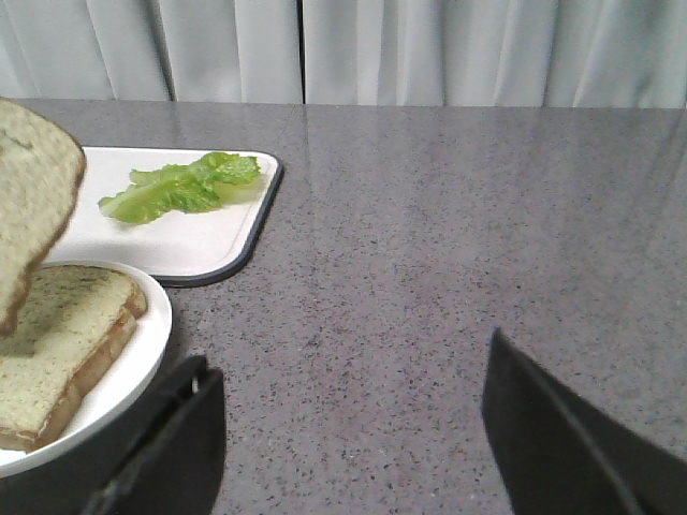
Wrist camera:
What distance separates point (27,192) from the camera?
0.325 metres.

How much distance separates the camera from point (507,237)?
0.474 metres.

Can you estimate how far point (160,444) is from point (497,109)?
0.738 metres.

